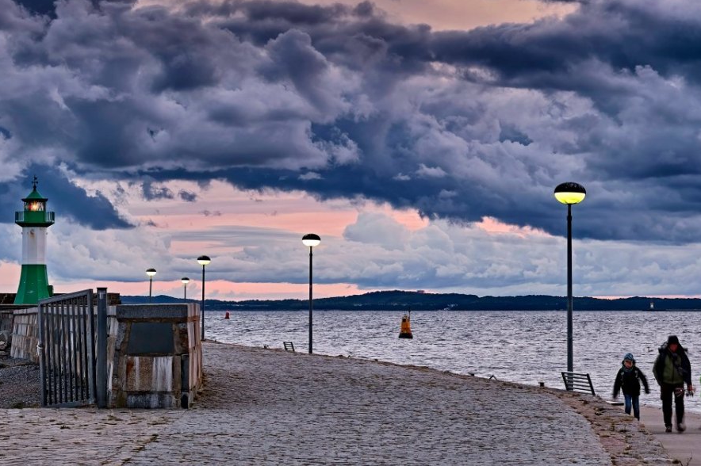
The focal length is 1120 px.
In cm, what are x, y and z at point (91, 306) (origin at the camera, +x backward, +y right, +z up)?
(-1710, -395, -112)

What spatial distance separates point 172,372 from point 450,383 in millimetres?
8755

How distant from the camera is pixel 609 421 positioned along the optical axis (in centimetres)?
1735

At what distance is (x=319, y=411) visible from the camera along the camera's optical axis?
17.0 m

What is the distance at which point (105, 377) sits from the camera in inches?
662

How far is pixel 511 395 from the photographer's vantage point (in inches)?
841

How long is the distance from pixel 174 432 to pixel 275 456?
7.47 ft

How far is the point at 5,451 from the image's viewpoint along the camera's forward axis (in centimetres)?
1169

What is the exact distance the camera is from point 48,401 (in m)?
18.5

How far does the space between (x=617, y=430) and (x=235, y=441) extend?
235 inches

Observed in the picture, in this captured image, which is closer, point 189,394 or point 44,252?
point 189,394

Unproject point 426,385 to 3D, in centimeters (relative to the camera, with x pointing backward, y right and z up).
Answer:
(-2303, 156, -314)

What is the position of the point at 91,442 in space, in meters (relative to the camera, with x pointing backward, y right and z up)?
(-12.56, -2.90, -2.35)

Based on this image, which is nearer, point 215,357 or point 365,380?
point 365,380

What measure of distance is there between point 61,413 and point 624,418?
879 cm

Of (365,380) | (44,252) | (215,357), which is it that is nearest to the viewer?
(365,380)

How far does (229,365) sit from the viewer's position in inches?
1089

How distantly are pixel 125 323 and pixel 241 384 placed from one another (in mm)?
5298

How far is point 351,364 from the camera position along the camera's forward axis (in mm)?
29884

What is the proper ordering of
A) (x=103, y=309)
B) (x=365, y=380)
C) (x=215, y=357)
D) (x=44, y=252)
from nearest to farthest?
(x=103, y=309), (x=365, y=380), (x=215, y=357), (x=44, y=252)

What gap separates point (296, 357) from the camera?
33.4 metres

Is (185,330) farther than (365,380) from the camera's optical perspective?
No

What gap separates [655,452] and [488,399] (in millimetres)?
6906
